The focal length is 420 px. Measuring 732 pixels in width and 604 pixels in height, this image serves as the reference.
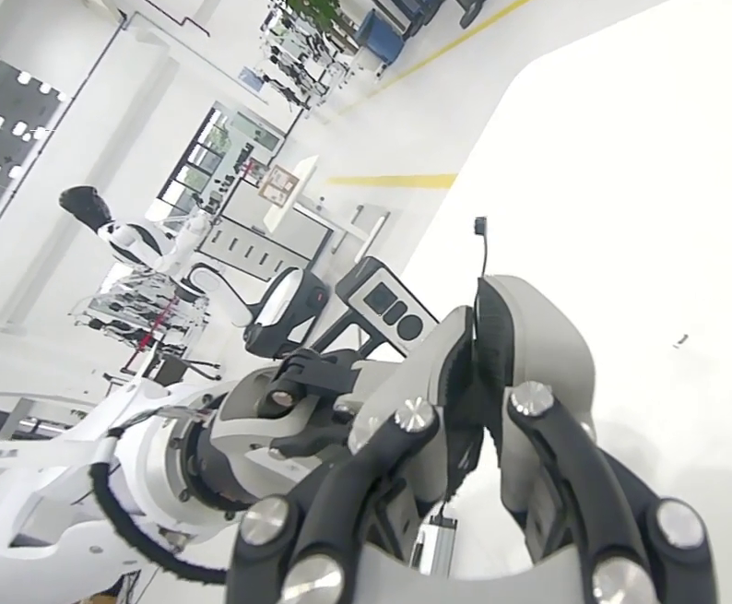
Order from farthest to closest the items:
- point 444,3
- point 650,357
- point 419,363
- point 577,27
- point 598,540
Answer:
point 444,3
point 577,27
point 650,357
point 419,363
point 598,540

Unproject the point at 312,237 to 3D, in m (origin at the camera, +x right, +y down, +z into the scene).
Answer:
(-0.382, -0.537, 3.655)

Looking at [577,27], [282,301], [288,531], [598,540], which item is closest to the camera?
[598,540]

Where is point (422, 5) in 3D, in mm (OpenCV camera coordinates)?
(643, -3192, 4396)

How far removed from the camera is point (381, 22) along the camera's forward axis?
15.403ft

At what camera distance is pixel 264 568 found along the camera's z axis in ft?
0.239

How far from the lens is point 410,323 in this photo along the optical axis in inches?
10.78

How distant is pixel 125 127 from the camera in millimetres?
6492

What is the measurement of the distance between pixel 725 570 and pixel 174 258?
2.996m

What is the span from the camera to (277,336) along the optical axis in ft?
9.782

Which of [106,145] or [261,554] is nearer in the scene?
[261,554]

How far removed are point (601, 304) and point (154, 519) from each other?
322mm

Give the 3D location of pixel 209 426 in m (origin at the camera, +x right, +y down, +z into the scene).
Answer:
(-0.072, 0.061, 0.231)

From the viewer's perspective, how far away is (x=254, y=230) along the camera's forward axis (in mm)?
3527

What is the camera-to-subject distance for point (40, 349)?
19.980 feet

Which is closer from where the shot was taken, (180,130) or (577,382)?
(577,382)

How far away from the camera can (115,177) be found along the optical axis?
655.6 cm

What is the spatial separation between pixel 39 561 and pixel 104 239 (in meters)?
2.779

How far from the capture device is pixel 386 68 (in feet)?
16.835

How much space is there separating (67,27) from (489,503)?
7992mm

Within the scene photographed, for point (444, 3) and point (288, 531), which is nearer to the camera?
point (288, 531)

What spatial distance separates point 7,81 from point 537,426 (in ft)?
26.396

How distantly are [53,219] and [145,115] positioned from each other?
5.740 ft
